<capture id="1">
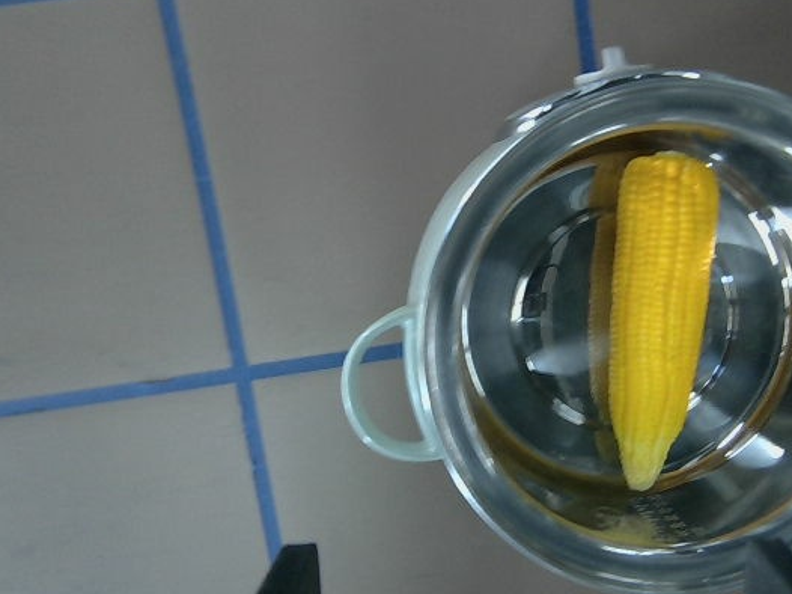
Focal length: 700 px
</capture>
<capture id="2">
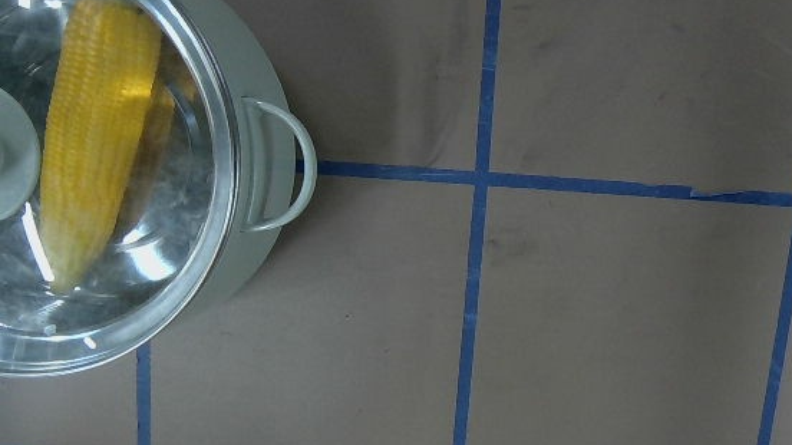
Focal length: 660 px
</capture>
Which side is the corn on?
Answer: left
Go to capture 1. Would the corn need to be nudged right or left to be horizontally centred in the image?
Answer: left
